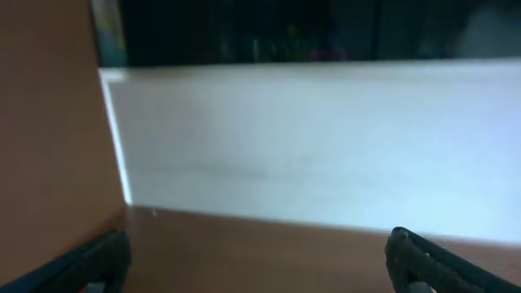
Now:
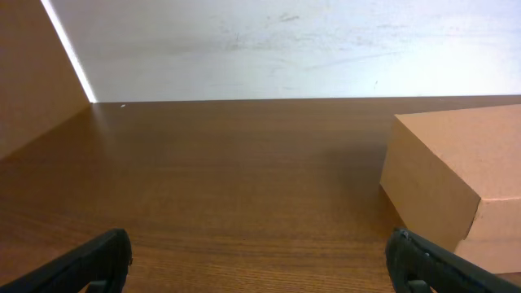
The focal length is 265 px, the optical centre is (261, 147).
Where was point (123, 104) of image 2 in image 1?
[153, 209]
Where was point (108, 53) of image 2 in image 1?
[152, 166]
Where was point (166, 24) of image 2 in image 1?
[204, 151]
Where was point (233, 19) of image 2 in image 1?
[260, 154]
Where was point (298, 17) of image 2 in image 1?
[314, 158]
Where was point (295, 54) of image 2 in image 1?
[310, 186]
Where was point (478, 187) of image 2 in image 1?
out of view
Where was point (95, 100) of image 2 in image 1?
[131, 202]
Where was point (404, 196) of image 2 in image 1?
out of view
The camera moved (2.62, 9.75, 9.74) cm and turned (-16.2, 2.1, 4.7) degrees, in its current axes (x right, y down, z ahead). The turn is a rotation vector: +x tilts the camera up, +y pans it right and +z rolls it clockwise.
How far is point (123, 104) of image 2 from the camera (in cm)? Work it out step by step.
In image 1: (153, 209)
Lens distortion: small
Without the rotation = (153, 209) rotated by (16.2, -2.1, -4.7) degrees = (147, 142)
Parallax in y = 142 - 104 = 38 px
Pixels from centre = 142 - 147 = -5 px
Depth = (focal length * move down - pixels from centre * move ahead) / parallax = (265 * 9.75 - (-5) * 9.74) / 38 = (2583.75 - (-48.7)) / 38 = 2632.45 / 38 = 69.3 cm
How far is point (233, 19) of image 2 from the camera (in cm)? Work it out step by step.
In image 1: (260, 154)
Lens distortion: small
Without the rotation = (260, 154) rotated by (16.2, -2.1, -4.7) degrees = (247, 78)
Parallax in y = 78 - 19 = 59 px
Pixels from centre = 78 - 147 = -69 px
Depth = (focal length * move down - pixels from centre * move ahead) / parallax = (265 * 9.75 - (-69) * 9.74) / 59 = (2583.75 - (-672.06)) / 59 = 3255.81 / 59 = 55.2 cm
